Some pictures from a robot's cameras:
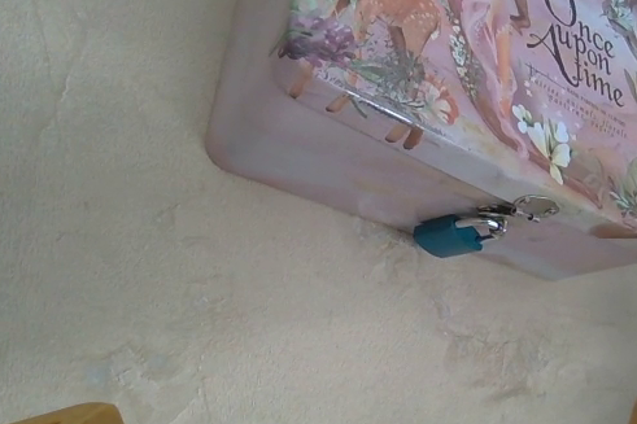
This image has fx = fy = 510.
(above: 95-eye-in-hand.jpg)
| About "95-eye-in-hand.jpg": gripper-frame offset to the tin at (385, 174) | 0.6 centimetres right, then 0.5 centimetres up, then 12.2 centimetres forward |
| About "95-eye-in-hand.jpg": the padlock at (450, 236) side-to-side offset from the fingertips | 3.7 centimetres right |
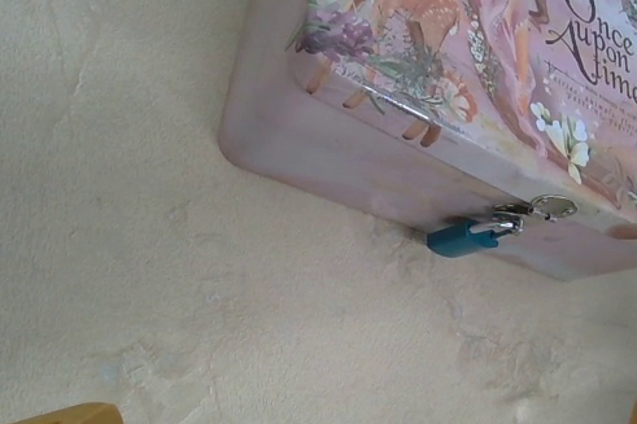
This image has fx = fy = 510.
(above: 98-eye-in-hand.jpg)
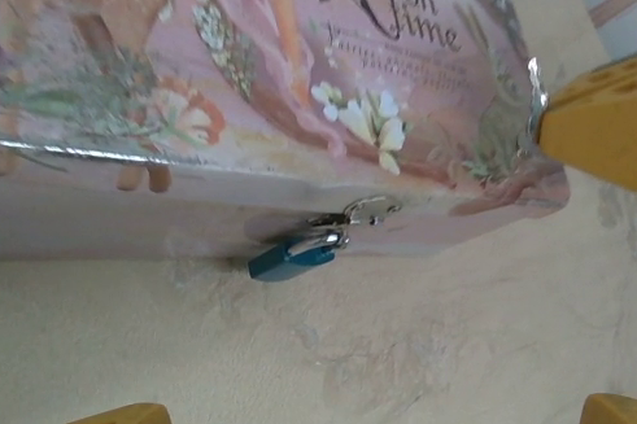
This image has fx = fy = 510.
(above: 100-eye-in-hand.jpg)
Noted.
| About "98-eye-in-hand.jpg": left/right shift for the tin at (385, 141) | 0.5 centimetres right |
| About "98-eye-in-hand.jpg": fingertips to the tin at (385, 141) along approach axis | 10.4 centimetres |
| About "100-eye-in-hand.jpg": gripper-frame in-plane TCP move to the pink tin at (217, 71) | 4.0 centimetres left, then 5.3 centimetres up |
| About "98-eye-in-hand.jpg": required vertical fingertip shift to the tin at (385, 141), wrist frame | 2.4 centimetres up |
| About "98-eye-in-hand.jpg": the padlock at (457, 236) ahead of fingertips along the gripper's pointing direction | 14.6 centimetres |
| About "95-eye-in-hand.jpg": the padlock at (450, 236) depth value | 23.8 centimetres |
